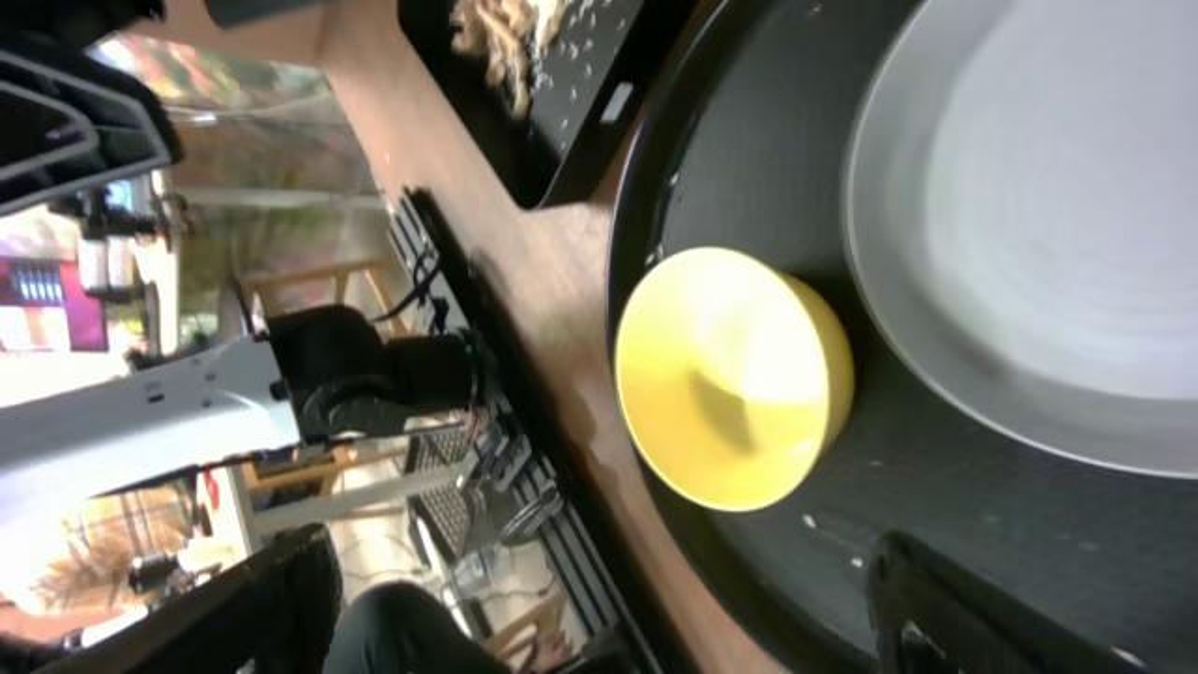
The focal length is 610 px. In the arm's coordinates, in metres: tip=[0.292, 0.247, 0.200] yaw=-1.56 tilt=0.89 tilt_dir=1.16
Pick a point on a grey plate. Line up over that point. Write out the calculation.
Grey plate: pixel (1021, 195)
Going straight down, the gripper lands at: (987, 395)
Error right in the image ≈ 0.003 m
Error up in the image ≈ 0.074 m
Image right, in the arm's axes = (cos(yaw), sin(yaw)) = (cos(-1.56), sin(-1.56)) = (0.011, -1.000)
Image up, in the arm's axes = (-sin(yaw), cos(yaw)) = (1.000, 0.011)
Move = error right × image right + error up × image up = 0.003 × (0.011, -1.000) + 0.074 × (1.000, 0.011) = (0.074, -0.002) m
Goal = tip + move = (0.292, 0.247) + (0.074, -0.002) = (0.366, 0.245) m
Length of the move = √(0.074² + (-0.002)²) = 0.074 m
Already lined up (within 0.02 m)? 0.074 ≥ 0.02, so no
